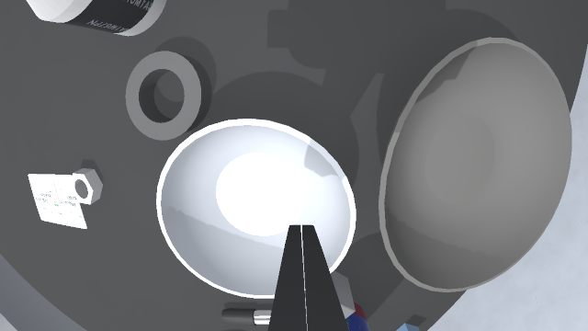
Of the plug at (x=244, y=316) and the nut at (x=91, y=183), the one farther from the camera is the plug.
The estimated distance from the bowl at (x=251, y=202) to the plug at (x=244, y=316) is 10.7 centimetres.
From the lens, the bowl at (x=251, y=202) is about 16.9 centimetres away.
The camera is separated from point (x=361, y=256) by 18.5 centimetres.
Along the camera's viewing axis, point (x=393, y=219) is 14.5 centimetres out.
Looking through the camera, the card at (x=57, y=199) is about 17.7 centimetres away.
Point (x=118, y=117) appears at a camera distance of 15.6 centimetres.
